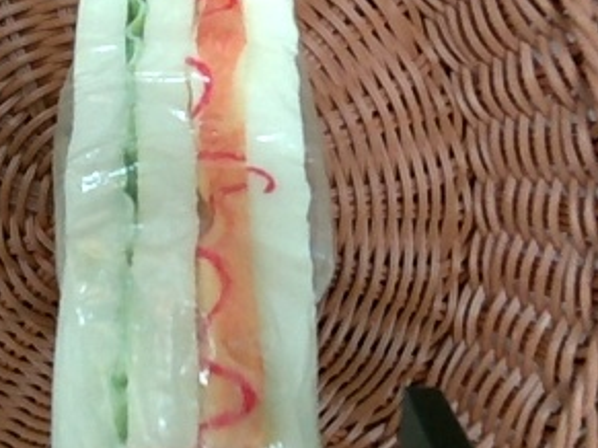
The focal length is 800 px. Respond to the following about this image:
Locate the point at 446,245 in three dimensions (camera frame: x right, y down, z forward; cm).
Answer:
(4.6, 0.6, 25.6)

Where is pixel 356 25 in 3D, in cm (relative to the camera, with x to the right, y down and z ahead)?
(1.7, -5.9, 23.3)

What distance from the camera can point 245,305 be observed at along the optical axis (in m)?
0.147

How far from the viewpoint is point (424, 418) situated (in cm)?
13.9

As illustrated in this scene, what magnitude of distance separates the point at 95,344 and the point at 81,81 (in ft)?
0.183

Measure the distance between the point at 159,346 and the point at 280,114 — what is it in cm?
5.2

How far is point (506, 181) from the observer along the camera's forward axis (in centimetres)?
24.0

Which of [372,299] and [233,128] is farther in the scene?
[372,299]

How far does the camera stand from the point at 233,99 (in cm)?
16.0

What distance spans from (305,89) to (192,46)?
0.095ft

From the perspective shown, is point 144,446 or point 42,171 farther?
point 42,171

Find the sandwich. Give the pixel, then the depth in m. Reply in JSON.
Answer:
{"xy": [185, 262], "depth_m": 0.149}

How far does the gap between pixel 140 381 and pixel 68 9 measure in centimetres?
13.0

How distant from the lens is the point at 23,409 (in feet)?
0.856

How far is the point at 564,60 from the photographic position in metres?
0.205

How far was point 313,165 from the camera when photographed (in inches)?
6.58

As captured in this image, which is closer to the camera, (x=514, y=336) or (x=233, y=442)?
(x=233, y=442)

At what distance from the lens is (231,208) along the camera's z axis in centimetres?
15.2
